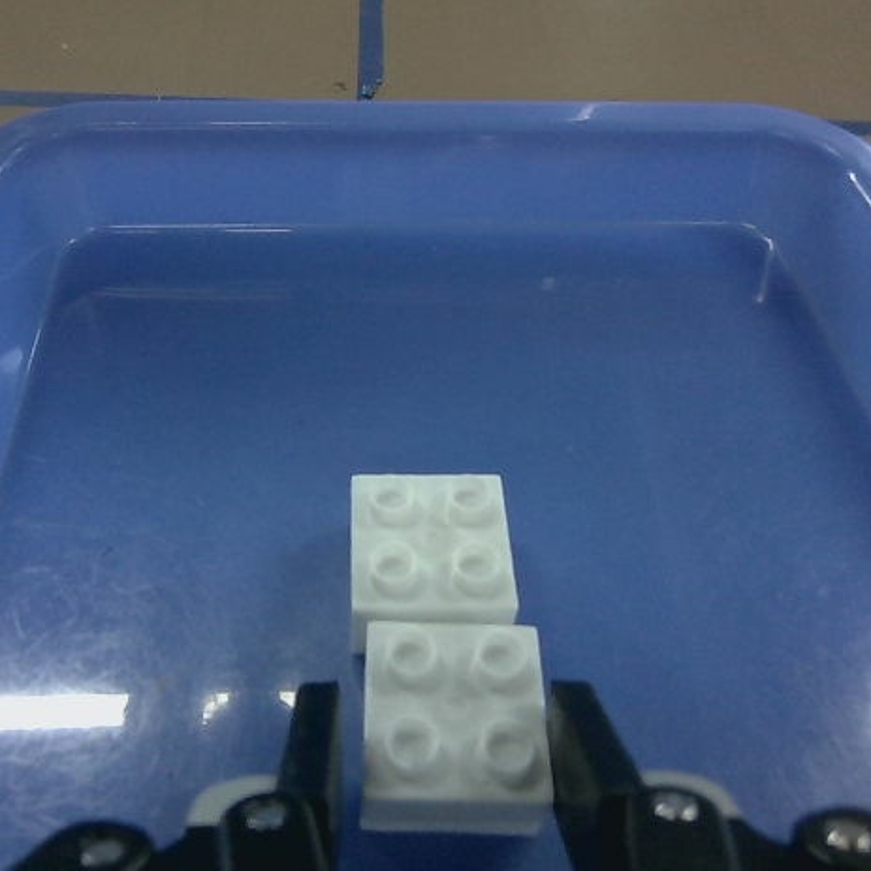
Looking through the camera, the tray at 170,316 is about 244 millimetres away.
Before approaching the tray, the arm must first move 71 millimetres to the left and 79 millimetres up.
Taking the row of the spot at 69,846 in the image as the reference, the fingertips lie above it.
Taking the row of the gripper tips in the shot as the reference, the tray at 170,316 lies above it.
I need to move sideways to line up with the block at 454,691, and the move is 1 millimetre to the right.
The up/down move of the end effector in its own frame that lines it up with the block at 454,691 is 12 millimetres up.
